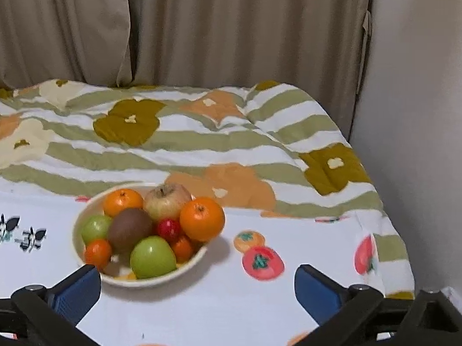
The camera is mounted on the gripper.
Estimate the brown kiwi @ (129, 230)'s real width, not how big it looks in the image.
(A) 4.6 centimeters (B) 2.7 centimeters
(A)
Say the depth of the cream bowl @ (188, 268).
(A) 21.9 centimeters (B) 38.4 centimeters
(B)
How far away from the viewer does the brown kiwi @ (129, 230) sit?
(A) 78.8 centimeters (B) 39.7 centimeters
(B)
